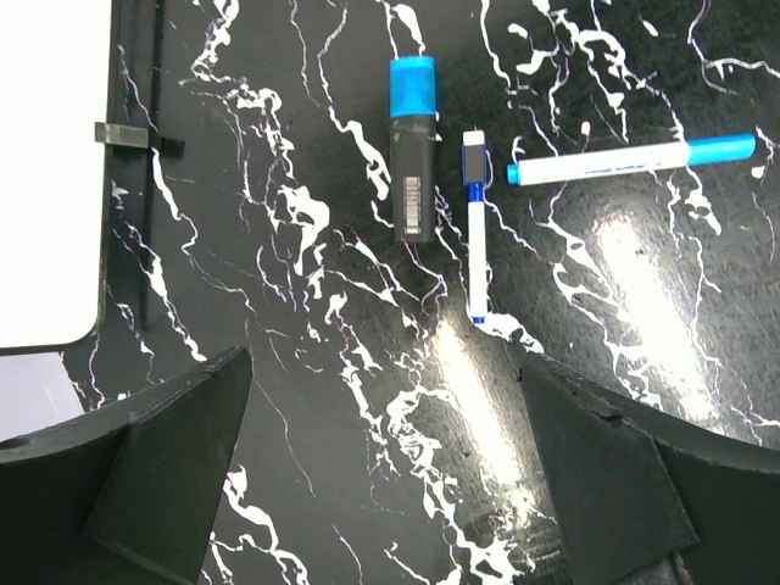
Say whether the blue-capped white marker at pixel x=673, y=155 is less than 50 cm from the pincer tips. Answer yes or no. yes
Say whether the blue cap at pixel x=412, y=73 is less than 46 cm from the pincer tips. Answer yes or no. yes
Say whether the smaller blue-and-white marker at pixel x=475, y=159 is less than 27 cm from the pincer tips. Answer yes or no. yes
